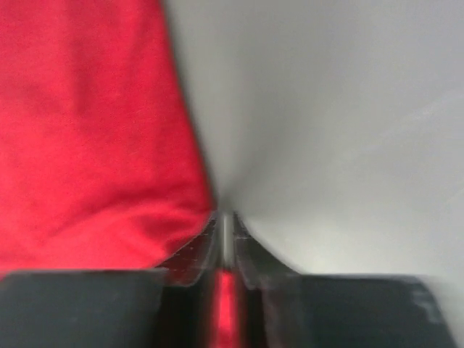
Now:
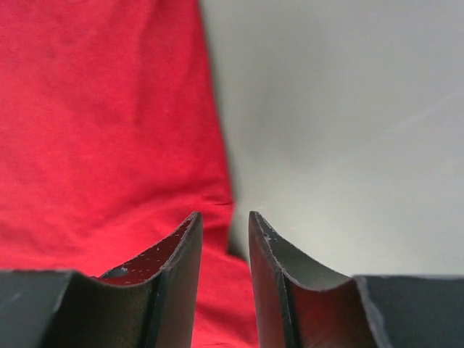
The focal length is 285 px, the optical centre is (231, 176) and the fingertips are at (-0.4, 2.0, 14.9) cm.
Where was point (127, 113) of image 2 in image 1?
[64, 99]
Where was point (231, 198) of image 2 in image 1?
[210, 205]
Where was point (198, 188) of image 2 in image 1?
[167, 193]
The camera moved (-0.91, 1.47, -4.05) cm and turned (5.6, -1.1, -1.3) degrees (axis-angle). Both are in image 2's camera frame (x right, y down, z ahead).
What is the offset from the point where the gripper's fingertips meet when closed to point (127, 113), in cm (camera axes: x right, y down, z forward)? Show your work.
Same point in image 1: (64, 99)
Lens distortion: small
With the camera's turn undone = (64, 99) rotated by (-5.6, 1.1, 1.3) degrees = (76, 125)
Shift in x = 76 - 127 = -51 px
Pixels from centre = 76 - 231 = -155 px
Depth = (focal length * move right - pixels from centre * move ahead) / shift = (285 * (-0.91) - (-155) * (-4.05)) / (-51) = (-259.35 - 627.75) / (-51) = -887.1 / (-51) = 17.4 cm
Right of the camera = (x - centre x) * depth / focal length = (127 - 231) * 17.4 / 285 = -6.3 cm
Down from the camera = (y - centre y) * depth / focal length = (113 - 176) * 17.4 / 285 = -3.8 cm
Offset = (right, down, depth) - fingertips = (-6.3, -3.8, 17.4) - (-0.4, 2.0, 14.9) = (-5.9, -5.8, 2.5) cm
Between the fingers? no
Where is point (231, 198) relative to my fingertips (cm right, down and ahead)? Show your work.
Same point in image 1: (210, 205)
Lens distortion: small
With the camera's turn undone = (210, 205) rotated by (-5.6, 1.1, 1.3) degrees = (214, 233)
Shift in y = 233 - 198 = 35 px
Pixels from centre = 233 - 176 = 57 px
Depth = (focal length * move down - pixels from centre * move ahead) / shift = (285 * 1.47 - 57 * (-4.05)) / 35 = (418.95 - (-230.85)) / 35 = 649.8 / 35 = 18.6 cm
Right of the camera = (x - centre x) * depth / focal length = (231 - 231) * 18.6 / 285 = 0.0 cm
Down from the camera = (y - centre y) * depth / focal length = (198 - 176) * 18.6 / 285 = 1.4 cm
Offset = (right, down, depth) - fingertips = (0.0, 1.4, 18.6) - (-0.4, 2.0, 14.9) = (0.4, -0.6, 3.7) cm
Between the fingers? no
